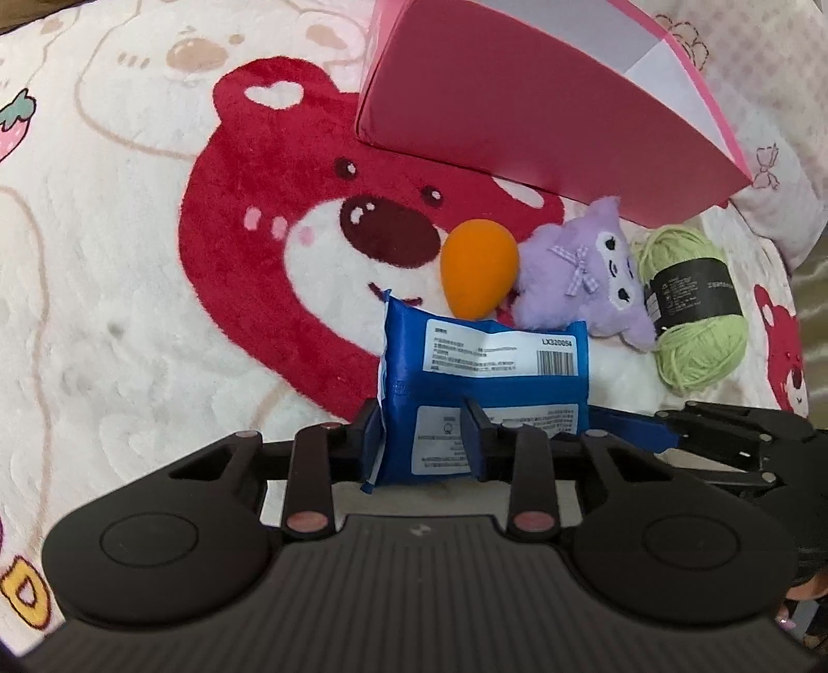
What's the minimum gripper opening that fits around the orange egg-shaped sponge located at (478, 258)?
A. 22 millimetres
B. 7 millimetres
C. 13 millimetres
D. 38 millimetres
D
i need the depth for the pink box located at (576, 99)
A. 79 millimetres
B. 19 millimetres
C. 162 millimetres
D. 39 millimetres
C
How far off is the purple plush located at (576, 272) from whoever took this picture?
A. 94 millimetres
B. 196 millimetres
B
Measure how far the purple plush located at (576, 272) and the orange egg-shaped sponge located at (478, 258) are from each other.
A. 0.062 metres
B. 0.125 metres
A
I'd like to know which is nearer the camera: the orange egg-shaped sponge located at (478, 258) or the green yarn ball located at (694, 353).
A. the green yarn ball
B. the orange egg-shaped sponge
B
